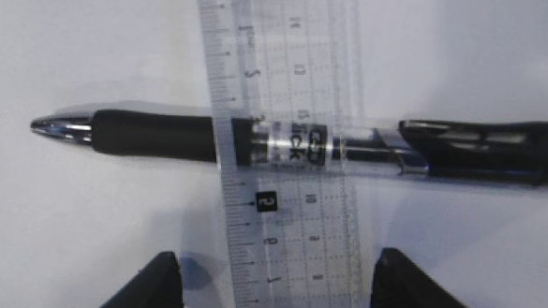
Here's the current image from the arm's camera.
Input: Supposing the image were spun a quarter turn twice, would the pen at (532,153) lie to the left or right of the ruler at (274,16)?
1: right
2: left
Output: 2
Input: Suppose the ruler at (274,16) is pushed on its right side, camera view. Does it slide toward the pen at (532,153)?
1: yes
2: no
Output: 2
